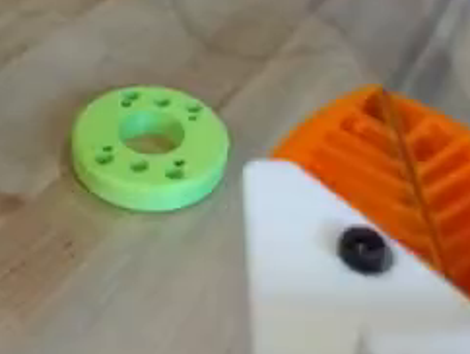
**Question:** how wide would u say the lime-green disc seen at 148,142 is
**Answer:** 0.085 meters

